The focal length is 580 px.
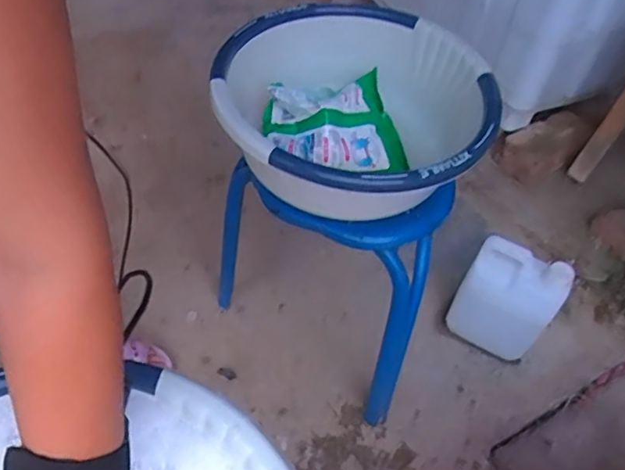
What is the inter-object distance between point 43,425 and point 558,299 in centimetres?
84.7

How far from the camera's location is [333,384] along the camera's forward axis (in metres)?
1.042

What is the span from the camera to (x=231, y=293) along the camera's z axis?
112.7 cm

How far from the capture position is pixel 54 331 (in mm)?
267

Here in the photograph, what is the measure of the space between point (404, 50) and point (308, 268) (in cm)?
48.2

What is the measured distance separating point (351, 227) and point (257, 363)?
43.4cm

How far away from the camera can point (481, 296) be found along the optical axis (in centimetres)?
104.1

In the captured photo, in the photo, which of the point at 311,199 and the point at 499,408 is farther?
the point at 499,408

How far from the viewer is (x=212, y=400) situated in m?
0.430

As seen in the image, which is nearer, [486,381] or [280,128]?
[280,128]

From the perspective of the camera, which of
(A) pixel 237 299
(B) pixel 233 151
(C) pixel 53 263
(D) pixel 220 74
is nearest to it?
(C) pixel 53 263

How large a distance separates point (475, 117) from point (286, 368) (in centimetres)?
54.9

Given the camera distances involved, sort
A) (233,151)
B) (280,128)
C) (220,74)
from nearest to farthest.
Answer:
(220,74), (280,128), (233,151)

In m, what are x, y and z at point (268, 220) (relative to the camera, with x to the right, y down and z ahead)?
(-0.096, -0.032, 1.260)

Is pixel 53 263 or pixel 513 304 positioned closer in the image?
pixel 53 263

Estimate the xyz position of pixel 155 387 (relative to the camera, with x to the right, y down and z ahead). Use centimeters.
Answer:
(-12.0, 11.7, 43.7)

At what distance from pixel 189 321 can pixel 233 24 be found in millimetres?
1256

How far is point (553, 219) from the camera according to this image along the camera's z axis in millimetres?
1329

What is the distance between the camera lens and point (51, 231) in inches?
9.61

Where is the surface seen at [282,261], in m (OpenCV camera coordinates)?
(-0.063, 0.055, 1.205)

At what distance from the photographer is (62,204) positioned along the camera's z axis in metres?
0.244

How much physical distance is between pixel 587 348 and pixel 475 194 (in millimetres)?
409

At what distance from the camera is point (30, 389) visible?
0.936 feet
